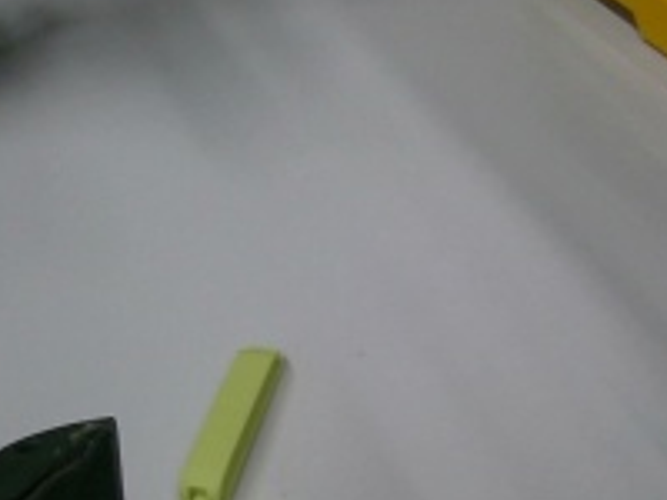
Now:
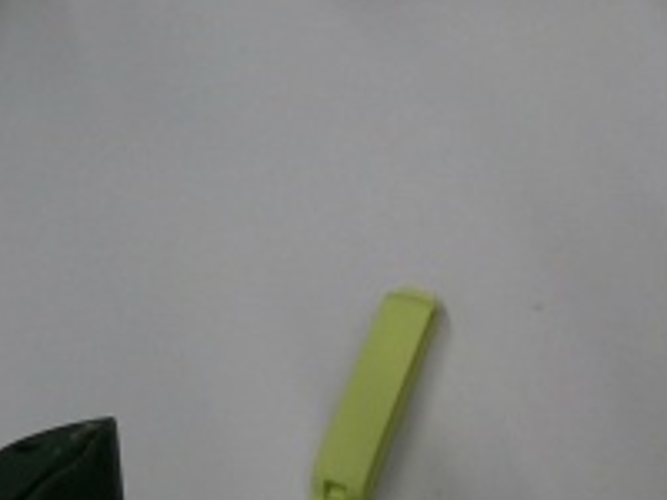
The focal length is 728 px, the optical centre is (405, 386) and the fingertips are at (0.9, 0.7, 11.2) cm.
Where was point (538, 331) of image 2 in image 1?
[364, 371]
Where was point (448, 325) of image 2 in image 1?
[290, 371]
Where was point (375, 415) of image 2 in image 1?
[228, 435]
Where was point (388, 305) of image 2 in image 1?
[239, 358]
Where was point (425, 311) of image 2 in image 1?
[269, 359]
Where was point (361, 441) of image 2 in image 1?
[217, 457]
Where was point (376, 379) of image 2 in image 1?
[229, 408]
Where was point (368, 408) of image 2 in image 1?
[223, 430]
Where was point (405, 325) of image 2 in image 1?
[252, 368]
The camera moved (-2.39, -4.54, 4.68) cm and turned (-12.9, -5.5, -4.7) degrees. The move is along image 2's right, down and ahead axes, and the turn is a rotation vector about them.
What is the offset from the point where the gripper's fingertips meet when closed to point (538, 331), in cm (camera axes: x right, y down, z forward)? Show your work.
Same point in image 1: (364, 371)
Lens distortion: small
Corrected for the turn = (364, 371) rotated by (12.9, 5.5, 4.7) degrees = (442, 203)
Disparity in y = 203 - 331 = -128 px
Pixels from centre = 203 - 386 = -183 px
Depth = (focal length * move down - pixels from centre * move ahead) / disparity = (728 * (-4.54) - (-183) * 4.68) / (-128) = (-3305.12 - (-856.44)) / (-128) = -2448.68 / (-128) = 19.1 cm
Right of the camera = (x - centre x) * depth / focal length = (538 - 405) * 19.1 / 728 = 3.5 cm
Down from the camera = (y - centre y) * depth / focal length = (331 - 386) * 19.1 / 728 = -1.4 cm
From the fingertips = (right, down, depth) - fingertips = (3.5, -1.4, 19.1) - (0.9, 0.7, 11.2) = (2.6, -2.1, 7.9) cm
If I closed now, would that point be between the fingertips? no
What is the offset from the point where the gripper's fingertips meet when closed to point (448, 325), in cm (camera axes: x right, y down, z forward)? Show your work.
Same point in image 1: (290, 371)
Lens distortion: small
Corrected for the turn = (290, 371) rotated by (12.9, 5.5, 4.7) degrees = (367, 198)
Disparity in y = 198 - 325 = -127 px
Pixels from centre = 198 - 386 = -188 px
Depth = (focal length * move down - pixels from centre * move ahead) / disparity = (728 * (-4.54) - (-188) * 4.68) / (-127) = (-3305.12 - (-879.84)) / (-127) = -2425.28 / (-127) = 19.1 cm
Right of the camera = (x - centre x) * depth / focal length = (448 - 405) * 19.1 / 728 = 1.1 cm
Down from the camera = (y - centre y) * depth / focal length = (325 - 386) * 19.1 / 728 = -1.6 cm
From the fingertips = (right, down, depth) - fingertips = (1.1, -1.6, 19.1) - (0.9, 0.7, 11.2) = (0.2, -2.3, 7.9) cm
If I closed now, would that point be between the fingertips? no
